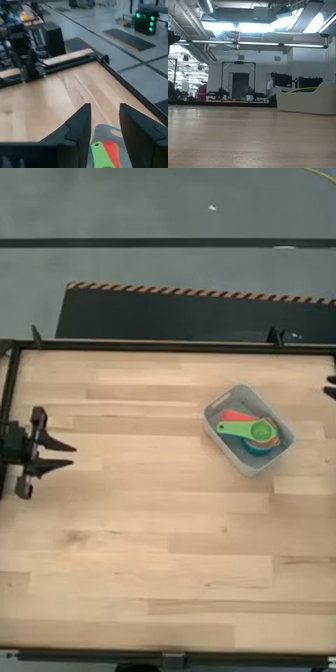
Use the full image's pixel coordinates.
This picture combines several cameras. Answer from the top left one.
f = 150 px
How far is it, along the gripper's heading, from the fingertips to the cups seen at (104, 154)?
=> 184 millimeters
